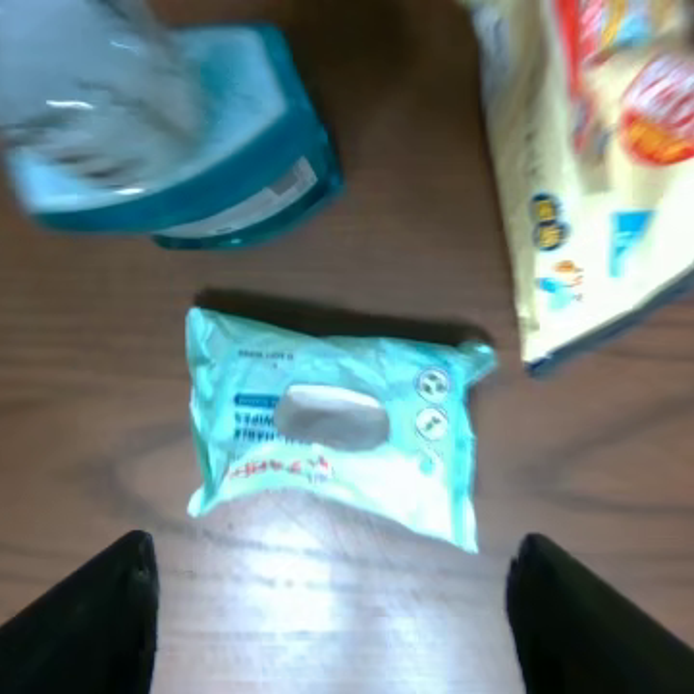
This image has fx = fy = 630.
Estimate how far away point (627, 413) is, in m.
0.262
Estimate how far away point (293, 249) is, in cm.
26.5
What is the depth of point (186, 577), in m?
0.284
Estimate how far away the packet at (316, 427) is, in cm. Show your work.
Physical size ≈ 11.1 cm
Opposite edges: (191, 412), (472, 446)
Size in the image = √((472 − 191)² + (446 − 412)²) = 283 px
Depth = focal length × physical size ÷ size in the image = 630 × 11.1 ÷ 283 = 24.7 cm
